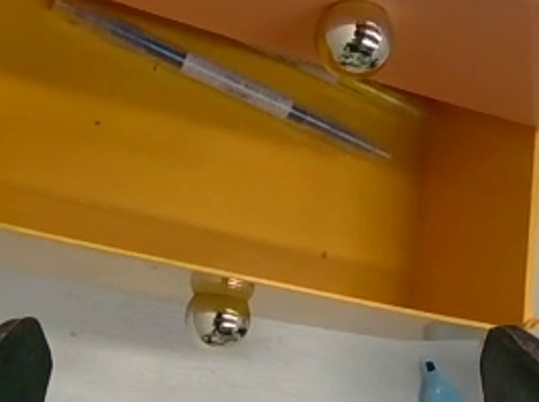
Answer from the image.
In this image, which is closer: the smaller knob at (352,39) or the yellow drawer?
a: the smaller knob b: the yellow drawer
a
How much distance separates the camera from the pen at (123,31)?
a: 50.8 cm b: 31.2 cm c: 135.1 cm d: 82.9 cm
b
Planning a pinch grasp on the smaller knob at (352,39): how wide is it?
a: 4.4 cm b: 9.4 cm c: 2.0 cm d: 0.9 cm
c
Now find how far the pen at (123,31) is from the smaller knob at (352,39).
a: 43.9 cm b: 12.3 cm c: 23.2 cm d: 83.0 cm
b
